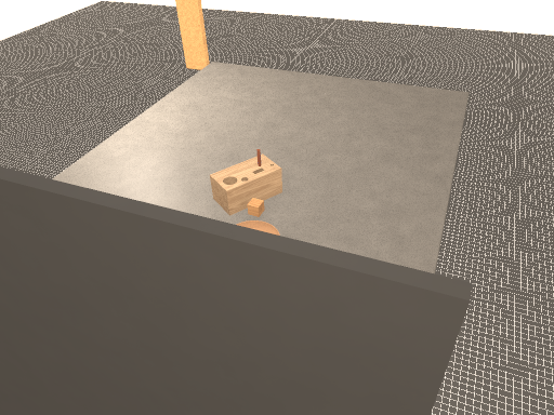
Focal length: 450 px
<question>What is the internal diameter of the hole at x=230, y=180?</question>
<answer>36 millimetres</answer>
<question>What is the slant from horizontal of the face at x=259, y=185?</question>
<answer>90°</answer>
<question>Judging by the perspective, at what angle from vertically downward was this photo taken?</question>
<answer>52°</answer>
